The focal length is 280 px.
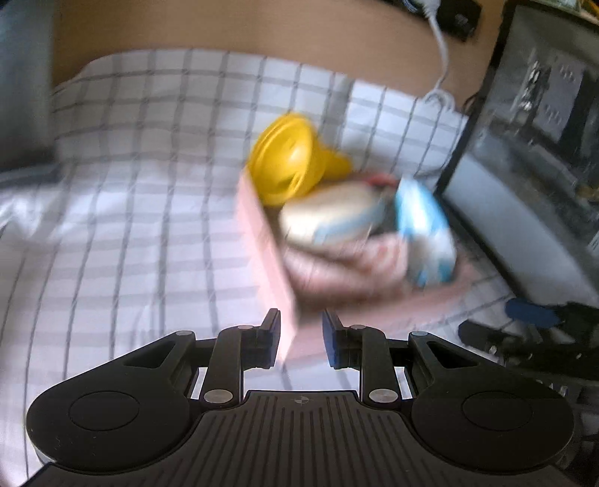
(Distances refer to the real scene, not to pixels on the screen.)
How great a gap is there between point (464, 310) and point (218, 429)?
335mm

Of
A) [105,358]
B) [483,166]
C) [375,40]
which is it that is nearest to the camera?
[105,358]

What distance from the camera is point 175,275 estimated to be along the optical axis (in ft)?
0.835

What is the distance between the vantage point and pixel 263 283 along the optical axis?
0.799 feet

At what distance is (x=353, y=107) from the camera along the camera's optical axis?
0.367 meters

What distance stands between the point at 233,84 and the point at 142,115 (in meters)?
0.118

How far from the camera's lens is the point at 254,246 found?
26.5 centimetres

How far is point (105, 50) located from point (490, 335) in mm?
558

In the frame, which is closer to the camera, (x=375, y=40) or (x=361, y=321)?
(x=361, y=321)

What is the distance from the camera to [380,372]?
7.0 cm

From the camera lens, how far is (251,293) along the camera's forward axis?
0.852 feet

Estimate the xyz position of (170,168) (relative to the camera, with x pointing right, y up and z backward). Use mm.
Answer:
(-150, 90, -289)

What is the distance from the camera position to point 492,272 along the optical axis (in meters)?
0.369

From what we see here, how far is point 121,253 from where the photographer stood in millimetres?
256

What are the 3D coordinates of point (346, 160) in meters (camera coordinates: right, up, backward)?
(0.046, 0.090, -0.280)

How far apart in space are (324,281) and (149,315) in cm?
15.4

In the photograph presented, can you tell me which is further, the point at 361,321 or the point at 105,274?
the point at 105,274

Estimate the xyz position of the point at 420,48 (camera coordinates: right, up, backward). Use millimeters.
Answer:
(181, 300, -317)

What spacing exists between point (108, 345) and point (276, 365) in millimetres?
145

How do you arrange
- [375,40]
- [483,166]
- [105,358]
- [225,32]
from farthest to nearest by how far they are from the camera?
[483,166], [375,40], [225,32], [105,358]

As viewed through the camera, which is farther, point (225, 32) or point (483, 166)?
point (483, 166)

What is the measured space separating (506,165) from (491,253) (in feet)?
0.431

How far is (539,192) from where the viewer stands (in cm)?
26.3
